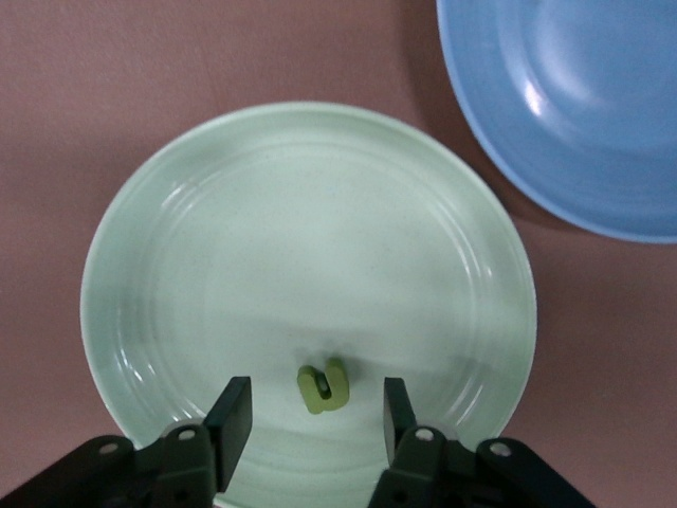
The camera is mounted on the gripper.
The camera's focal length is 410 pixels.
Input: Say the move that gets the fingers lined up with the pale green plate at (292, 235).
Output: Move 13 mm left and 70 mm up to align with the pale green plate at (292, 235).
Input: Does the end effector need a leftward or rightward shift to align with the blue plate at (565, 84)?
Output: I'd say right.
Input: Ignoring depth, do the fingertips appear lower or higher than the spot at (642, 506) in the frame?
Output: The fingertips are higher in the frame.
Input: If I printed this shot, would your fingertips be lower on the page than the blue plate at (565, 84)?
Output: Yes.
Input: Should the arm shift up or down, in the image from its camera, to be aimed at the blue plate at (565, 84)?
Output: The gripper should go up.
